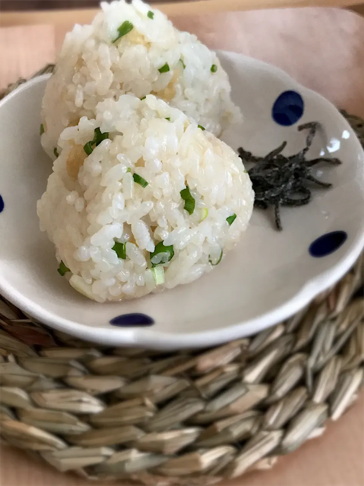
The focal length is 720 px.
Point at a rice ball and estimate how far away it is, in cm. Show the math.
Pixel: (142, 199)
Opposite edges: (51, 240), (238, 158)
Apparent span = √((238 - 51)² + (240 - 158)²) = 204 px
True span ≈ 6.6 cm
Depth = focal length · true span / apparent span = 720 · 6.6 / 204 = 23.3 cm
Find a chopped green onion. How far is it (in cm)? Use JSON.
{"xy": [188, 200], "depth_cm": 23.5}
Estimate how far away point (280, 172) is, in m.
0.279
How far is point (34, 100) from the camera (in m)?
0.303
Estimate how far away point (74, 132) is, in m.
0.240
